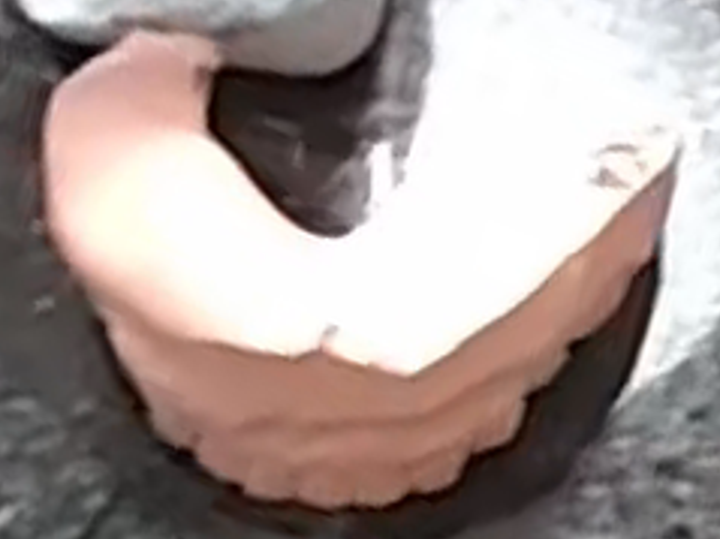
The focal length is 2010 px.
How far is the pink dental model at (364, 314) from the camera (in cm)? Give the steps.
Edges: (40, 183), (676, 183)
Physical size ≈ 6.5 cm
Size in pixels = 676 - 40 = 636 px
Depth = focal length × physical size / size in pixels = 2010 × 6.5 / 636 = 20.5 cm
